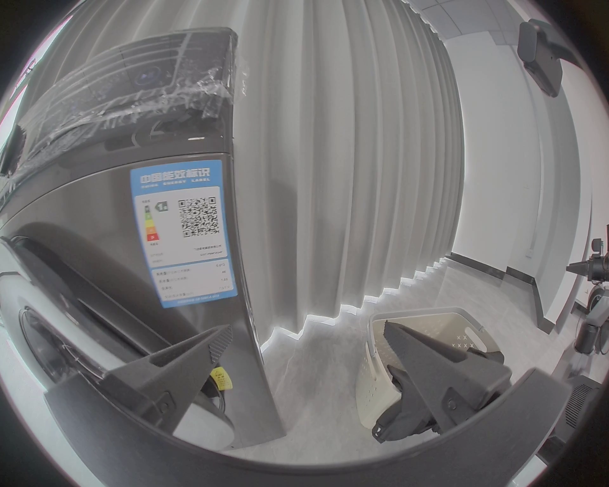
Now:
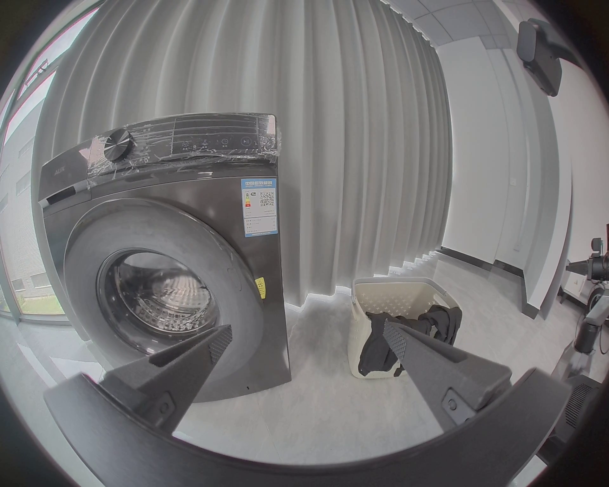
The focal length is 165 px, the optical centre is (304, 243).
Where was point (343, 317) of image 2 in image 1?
[349, 346]
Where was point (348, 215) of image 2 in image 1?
[357, 221]
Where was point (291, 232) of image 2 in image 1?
[284, 241]
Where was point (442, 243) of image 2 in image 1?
[452, 249]
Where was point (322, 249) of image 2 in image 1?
[325, 264]
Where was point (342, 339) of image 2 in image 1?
[349, 377]
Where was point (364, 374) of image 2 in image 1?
[380, 442]
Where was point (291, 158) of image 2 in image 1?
[284, 147]
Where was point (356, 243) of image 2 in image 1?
[367, 255]
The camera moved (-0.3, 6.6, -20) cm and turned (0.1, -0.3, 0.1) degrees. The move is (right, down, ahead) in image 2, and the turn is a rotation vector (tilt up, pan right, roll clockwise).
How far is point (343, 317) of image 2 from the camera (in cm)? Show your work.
Same point in image 1: (349, 346)
Lens distortion: too large to triangulate
Depth ≈ 89.3 cm
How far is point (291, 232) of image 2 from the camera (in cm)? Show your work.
Same point in image 1: (284, 241)
Lens distortion: small
With the camera's turn undone = (284, 241) rotated by (-0.1, 0.3, -0.1) degrees = (285, 241)
Parallax in y = 241 - 232 = 9 px, too small to triangulate
Depth ≈ 83.3 cm
